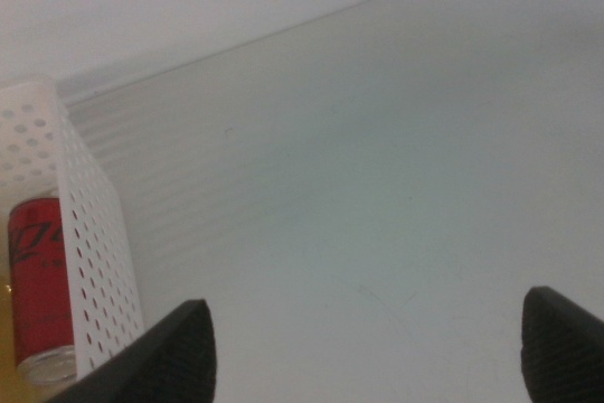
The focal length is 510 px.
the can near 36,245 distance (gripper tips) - 0.380 m
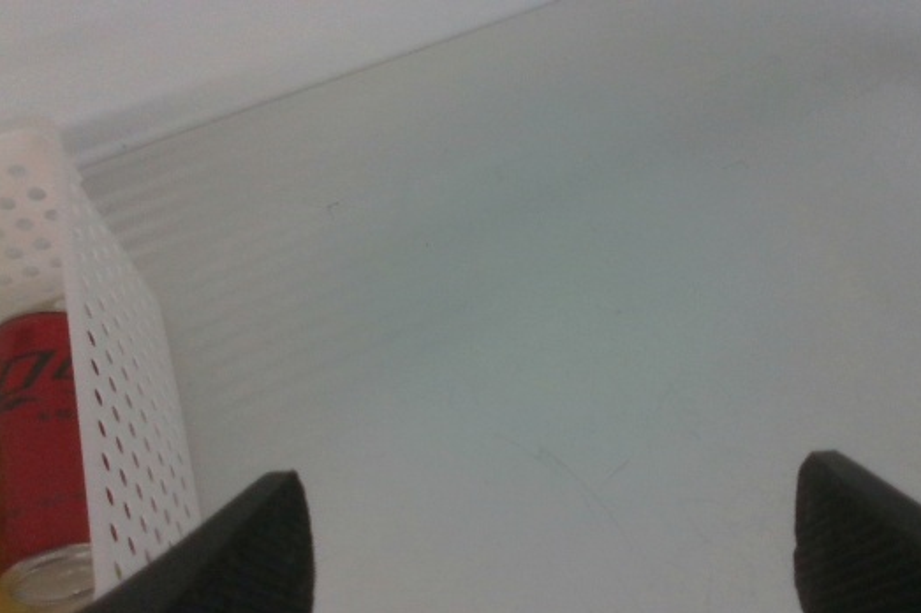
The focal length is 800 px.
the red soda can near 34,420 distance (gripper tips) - 0.364 m
